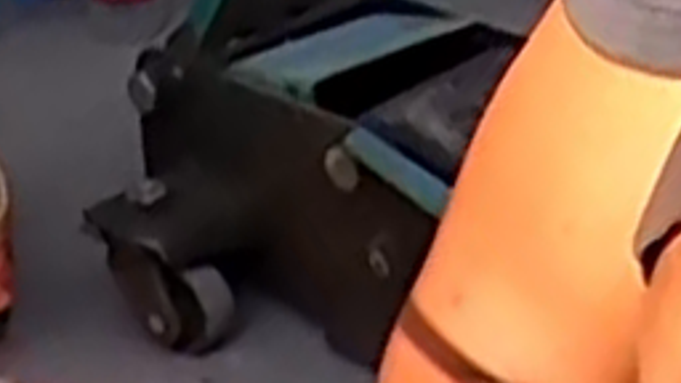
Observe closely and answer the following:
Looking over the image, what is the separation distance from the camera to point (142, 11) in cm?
131.5

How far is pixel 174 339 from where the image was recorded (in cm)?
97.2

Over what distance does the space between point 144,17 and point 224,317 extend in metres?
0.389

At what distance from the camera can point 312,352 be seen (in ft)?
3.211

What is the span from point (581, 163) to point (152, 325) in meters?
0.634

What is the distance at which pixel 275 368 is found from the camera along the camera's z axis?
3.198ft

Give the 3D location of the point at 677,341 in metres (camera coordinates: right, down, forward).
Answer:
(0.051, 0.023, 0.267)

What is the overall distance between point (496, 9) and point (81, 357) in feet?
1.785

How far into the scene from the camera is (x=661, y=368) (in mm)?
273

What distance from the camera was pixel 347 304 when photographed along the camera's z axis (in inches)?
36.88

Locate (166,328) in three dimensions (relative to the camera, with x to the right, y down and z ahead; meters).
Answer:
(-0.099, 0.078, 0.969)

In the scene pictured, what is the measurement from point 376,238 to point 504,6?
51.8cm

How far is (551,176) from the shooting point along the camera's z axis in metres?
0.371

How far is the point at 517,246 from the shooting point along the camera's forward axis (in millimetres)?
380

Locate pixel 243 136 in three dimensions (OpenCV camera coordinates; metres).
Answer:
(-0.055, -0.031, 0.965)

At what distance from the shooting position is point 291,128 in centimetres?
96.2
